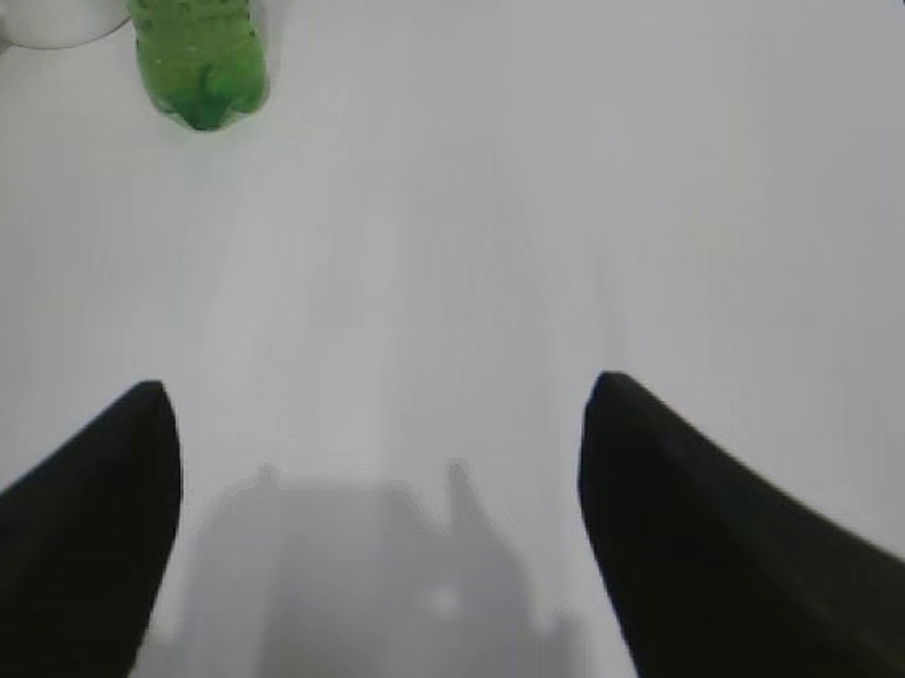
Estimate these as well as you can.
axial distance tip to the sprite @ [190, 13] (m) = 0.214
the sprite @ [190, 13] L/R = left
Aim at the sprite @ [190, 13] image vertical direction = up
